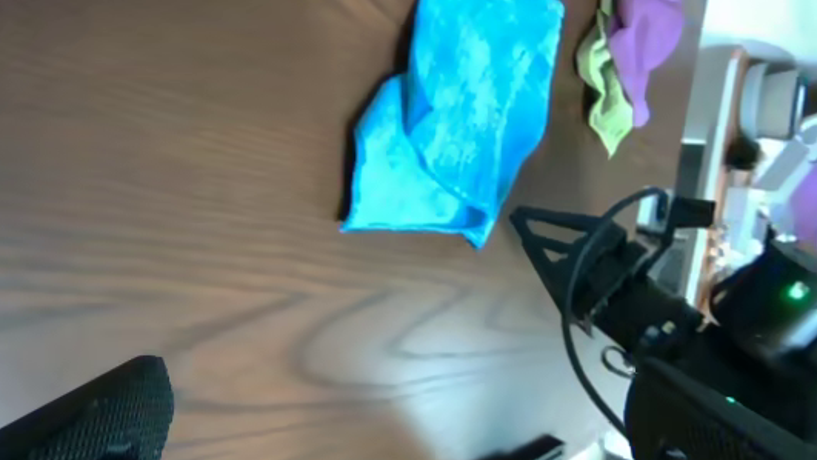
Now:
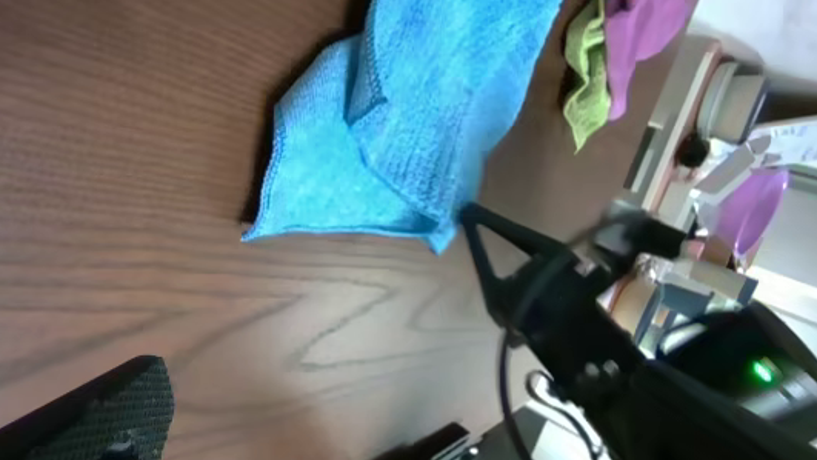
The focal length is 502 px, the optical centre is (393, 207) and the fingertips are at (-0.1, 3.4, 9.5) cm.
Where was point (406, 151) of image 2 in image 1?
[455, 158]
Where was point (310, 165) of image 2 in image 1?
[384, 170]
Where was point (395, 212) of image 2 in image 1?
[451, 212]
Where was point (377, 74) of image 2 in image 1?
[423, 95]
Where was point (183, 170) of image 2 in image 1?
[295, 182]
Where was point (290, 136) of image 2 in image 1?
[367, 144]
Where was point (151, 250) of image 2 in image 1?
[281, 244]
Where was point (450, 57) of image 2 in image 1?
[477, 84]
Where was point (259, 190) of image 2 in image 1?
[350, 189]
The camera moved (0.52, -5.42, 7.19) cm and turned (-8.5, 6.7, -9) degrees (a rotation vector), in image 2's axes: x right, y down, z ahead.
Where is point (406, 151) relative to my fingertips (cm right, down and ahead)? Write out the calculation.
Match in image 1: (455, 158)
Lens distortion: small
Without the rotation = (455, 158) rotated by (8.5, -6.7, 9) degrees = (410, 88)
Shift in y = 88 - 151 = -63 px
Pixels from centre = 88 - 207 = -119 px
Depth = (focal length × move down - pixels from centre × move ahead) / shift = (502 × (-5.42) - (-119) × 7.19) / (-63) = (-2720.84 - (-855.61)) / (-63) = -1865.23 / (-63) = 29.6 cm
Right of the camera = (x - centre x) × depth / focal length = (406 - 393) × 29.6 / 502 = 0.8 cm
Down from the camera = (y - centre y) × depth / focal length = (151 - 207) × 29.6 / 502 = -3.3 cm
From the fingertips = (right, down, depth) - fingertips = (0.8, -3.3, 29.6) - (-0.1, 3.4, 9.5) = (0.9, -6.7, 20.1) cm
Is that point where the fingertips would close? no
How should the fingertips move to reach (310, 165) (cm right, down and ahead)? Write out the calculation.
Match in image 1: (384, 170)
Lens distortion: small
Without the rotation = (384, 170) rotated by (8.5, -6.7, 9) degrees = (336, 88)
Shift in y = 88 - 165 = -77 px
Pixels from centre = 88 - 207 = -119 px
Depth = (focal length × move down - pixels from centre × move ahead) / shift = (502 × (-5.42) - (-119) × 7.19) / (-77) = (-2720.84 - (-855.61)) / (-77) = -1865.23 / (-77) = 24.2 cm
Right of the camera = (x - centre x) × depth / focal length = (310 - 393) × 24.2 / 502 = -4.0 cm
Down from the camera = (y - centre y) × depth / focal length = (165 - 207) × 24.2 / 502 = -2.0 cm
From the fingertips = (right, down, depth) - fingertips = (-4.0, -2.0, 24.2) - (-0.1, 3.4, 9.5) = (-3.9, -5.4, 14.7) cm
Is that point where the fingertips would close? no
